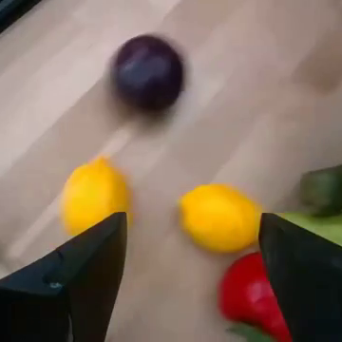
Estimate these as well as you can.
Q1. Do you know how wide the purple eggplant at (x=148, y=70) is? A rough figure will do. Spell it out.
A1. Six centimetres.

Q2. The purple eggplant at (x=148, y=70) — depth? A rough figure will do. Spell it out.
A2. Twenty-four centimetres.

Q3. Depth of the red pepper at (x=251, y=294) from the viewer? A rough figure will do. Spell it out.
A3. Twenty-one centimetres.

